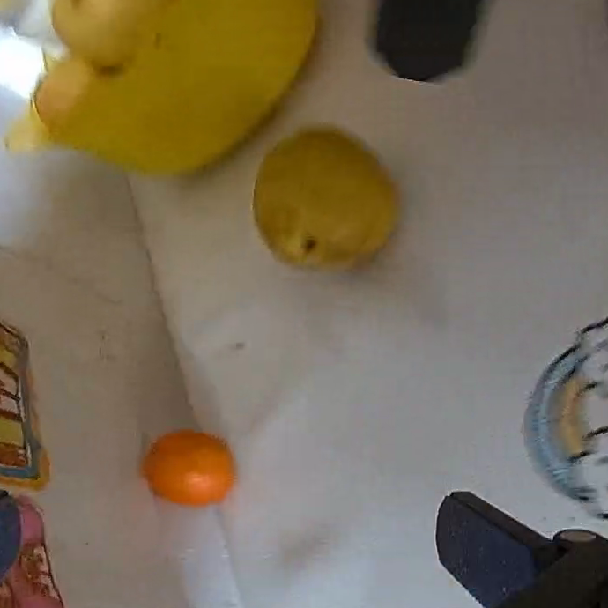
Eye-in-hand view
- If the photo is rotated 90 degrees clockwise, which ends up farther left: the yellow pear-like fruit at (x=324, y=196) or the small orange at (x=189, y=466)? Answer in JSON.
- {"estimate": "the small orange"}
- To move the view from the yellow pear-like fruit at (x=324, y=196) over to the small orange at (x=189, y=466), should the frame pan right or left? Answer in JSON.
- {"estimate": "left"}
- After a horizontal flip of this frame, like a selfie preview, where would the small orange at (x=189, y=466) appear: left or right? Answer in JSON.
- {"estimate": "right"}
